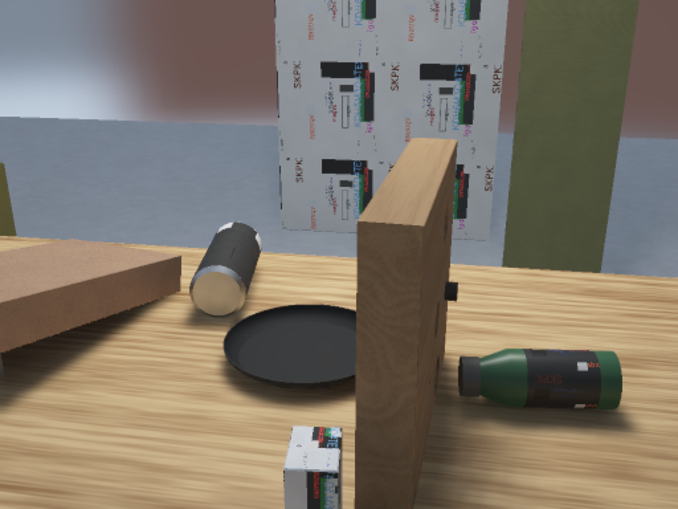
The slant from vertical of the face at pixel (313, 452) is 90 deg.
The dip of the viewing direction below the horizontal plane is 21 deg.
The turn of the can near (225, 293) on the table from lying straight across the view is 89 deg.
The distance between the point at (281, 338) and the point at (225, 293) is 7.4 cm.
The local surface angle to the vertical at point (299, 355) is 90 deg.
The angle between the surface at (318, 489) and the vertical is 0 deg.
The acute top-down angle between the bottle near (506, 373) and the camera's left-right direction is 3 deg.
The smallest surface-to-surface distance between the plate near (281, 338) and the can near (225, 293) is 2.5 cm.
